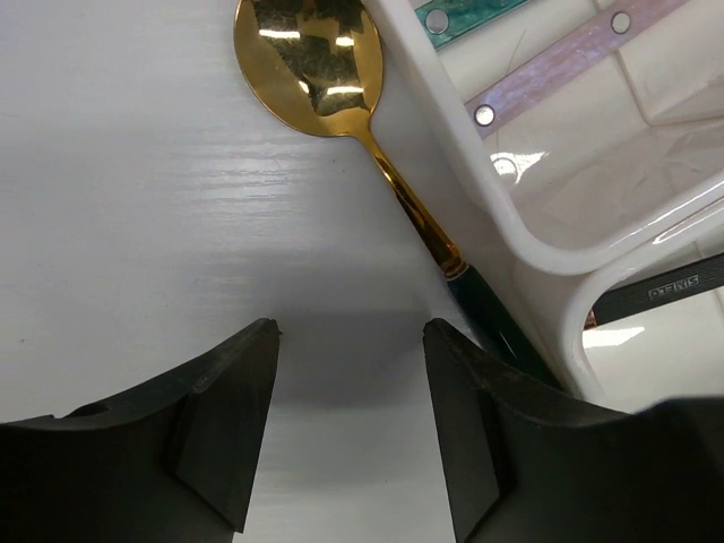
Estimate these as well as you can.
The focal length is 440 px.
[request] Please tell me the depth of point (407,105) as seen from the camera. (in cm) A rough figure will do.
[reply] 14 centimeters
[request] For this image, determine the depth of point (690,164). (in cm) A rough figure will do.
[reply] 10 centimeters
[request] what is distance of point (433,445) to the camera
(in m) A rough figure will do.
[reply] 0.16 meters
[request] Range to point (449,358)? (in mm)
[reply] 108 millimeters
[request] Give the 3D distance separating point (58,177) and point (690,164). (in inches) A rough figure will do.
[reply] 7 inches
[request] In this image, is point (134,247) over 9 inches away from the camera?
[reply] no
